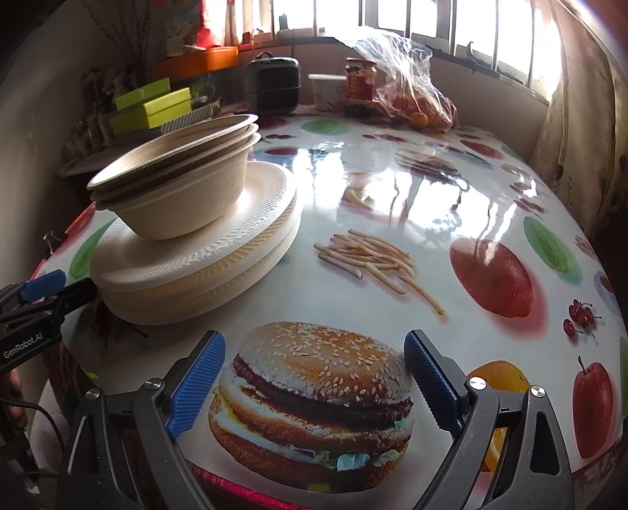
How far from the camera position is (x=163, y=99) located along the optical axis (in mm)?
400

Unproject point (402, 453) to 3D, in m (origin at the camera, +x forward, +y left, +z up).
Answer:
(0.078, -0.039, -0.083)

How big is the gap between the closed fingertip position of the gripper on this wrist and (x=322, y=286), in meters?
0.029

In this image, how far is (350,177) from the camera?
0.773 ft

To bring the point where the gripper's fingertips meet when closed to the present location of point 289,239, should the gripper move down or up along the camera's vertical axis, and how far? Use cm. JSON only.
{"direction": "up", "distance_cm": 5.3}

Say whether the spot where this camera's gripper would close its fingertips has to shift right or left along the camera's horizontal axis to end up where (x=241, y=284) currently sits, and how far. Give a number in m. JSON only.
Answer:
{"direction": "left", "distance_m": 0.039}

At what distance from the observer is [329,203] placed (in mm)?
203

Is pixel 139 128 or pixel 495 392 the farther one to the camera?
pixel 139 128

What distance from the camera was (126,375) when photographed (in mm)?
99

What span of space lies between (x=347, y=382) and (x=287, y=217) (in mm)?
98

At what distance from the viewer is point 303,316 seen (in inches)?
5.13

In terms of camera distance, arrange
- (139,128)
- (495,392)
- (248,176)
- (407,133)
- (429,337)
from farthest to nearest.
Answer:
(139,128), (407,133), (248,176), (429,337), (495,392)

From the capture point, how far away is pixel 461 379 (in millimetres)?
69

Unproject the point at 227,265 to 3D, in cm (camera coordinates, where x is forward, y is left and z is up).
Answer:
(11.7, 4.3, 0.1)

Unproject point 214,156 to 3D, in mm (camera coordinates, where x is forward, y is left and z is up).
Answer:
(107, 50, 56)

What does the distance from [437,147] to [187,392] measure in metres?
0.442

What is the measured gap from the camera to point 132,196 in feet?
0.306

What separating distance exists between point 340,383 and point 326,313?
0.131ft

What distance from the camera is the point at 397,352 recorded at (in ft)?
0.376

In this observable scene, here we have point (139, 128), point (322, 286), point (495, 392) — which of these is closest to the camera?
point (495, 392)

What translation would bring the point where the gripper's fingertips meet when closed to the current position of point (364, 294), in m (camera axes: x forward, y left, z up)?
(0.010, -0.029, 0.020)

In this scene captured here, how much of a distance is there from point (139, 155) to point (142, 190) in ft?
0.354

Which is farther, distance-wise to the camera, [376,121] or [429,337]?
[376,121]

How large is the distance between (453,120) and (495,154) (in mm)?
159

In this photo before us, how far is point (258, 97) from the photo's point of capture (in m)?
0.388

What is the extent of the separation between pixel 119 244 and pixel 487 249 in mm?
303

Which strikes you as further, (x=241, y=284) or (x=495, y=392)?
(x=241, y=284)
